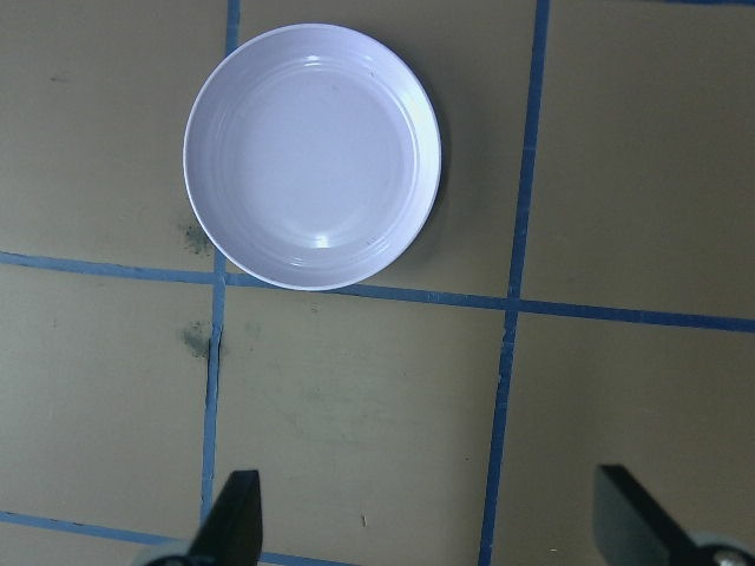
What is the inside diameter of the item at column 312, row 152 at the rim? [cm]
approx. 18.7 centimetres
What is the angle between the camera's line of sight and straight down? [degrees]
approx. 9°
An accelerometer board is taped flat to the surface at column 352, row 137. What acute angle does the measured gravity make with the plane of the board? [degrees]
approx. 90°
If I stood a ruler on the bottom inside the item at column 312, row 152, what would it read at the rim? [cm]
approx. 2.3 centimetres
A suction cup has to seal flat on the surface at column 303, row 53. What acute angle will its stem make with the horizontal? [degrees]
approx. 51°
